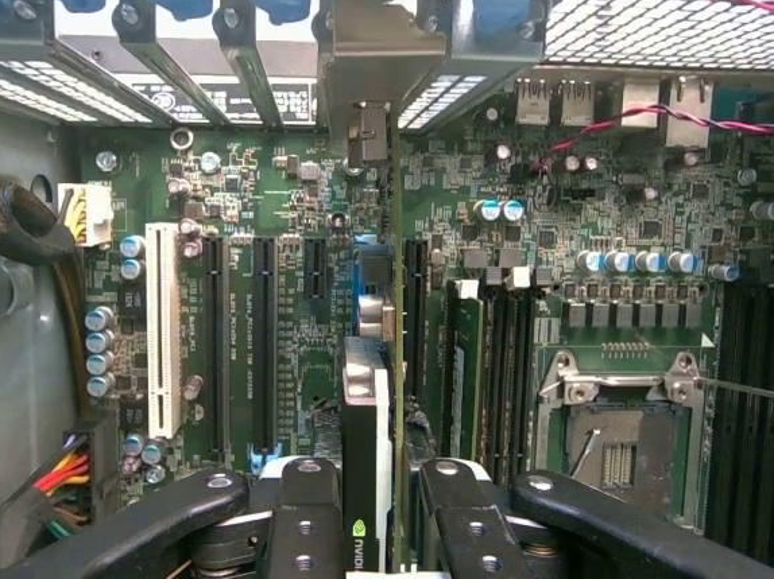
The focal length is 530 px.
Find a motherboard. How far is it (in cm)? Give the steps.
Pixel: (565, 279)
Edges: (87, 283), (720, 312)
Apparent size = √((720 - 87)² + (312 - 283)²) = 634 px
Actual size ≈ 27.4 cm
Distance = focal length × actual size / apparent size = 530 × 27.4 / 634 = 22.9 cm
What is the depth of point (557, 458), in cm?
23.4
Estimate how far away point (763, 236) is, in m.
0.231
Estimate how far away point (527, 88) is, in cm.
20.4
